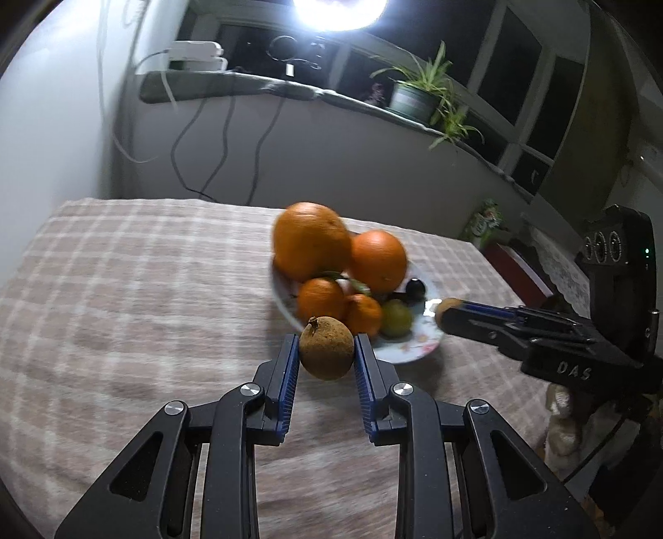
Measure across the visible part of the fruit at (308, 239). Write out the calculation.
True span ≈ 6.3 cm
Edge pixels: (273, 250), (346, 229)
Span in pixels = √((346 − 273)² + (250 − 229)²) = 76 px
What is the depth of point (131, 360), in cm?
13.9
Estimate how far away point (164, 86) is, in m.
0.345
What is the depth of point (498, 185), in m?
0.789
